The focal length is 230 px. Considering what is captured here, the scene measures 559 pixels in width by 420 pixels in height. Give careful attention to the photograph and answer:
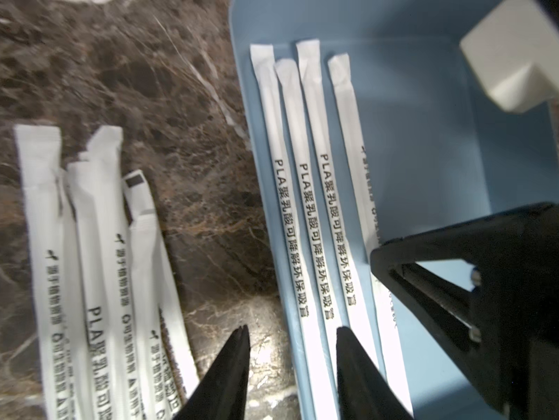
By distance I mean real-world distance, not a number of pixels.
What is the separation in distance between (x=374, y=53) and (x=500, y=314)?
0.512 feet

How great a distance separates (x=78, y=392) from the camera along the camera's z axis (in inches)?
4.60

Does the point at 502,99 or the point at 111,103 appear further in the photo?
the point at 111,103

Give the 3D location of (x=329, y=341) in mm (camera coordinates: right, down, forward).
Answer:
(31, 75, 144)

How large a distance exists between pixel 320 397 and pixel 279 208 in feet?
0.358

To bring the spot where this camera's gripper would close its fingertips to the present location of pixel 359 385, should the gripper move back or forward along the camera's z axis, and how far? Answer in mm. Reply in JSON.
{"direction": "back", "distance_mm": 31}

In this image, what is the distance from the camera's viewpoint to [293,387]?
5.80 inches

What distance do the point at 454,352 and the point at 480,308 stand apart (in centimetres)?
2.6

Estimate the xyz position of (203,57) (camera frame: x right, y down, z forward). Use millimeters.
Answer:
(-46, -87, 143)

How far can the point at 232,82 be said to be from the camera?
0.146 m

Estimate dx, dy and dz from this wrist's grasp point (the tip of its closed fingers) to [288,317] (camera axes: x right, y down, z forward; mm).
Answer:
(2, 12, 46)

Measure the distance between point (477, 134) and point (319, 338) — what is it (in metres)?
0.181

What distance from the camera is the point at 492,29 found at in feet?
0.248

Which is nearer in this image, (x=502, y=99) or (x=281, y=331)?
(x=502, y=99)

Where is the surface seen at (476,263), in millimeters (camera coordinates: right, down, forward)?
(73, 18, 85)

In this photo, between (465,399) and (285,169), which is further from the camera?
(465,399)

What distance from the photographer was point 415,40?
16.3cm

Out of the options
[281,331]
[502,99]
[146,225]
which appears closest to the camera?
[502,99]

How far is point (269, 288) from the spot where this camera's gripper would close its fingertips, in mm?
51

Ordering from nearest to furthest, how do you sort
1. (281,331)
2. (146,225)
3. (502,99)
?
(502,99) → (146,225) → (281,331)

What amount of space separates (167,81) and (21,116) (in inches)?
2.97

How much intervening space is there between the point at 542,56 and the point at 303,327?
0.147 m

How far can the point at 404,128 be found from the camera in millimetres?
161

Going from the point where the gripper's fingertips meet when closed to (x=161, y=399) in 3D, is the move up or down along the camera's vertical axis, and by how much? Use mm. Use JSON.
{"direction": "down", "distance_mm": 42}

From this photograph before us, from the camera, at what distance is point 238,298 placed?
0.143 meters

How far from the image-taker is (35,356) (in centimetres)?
12.6

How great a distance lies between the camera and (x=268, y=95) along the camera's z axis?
0.141m
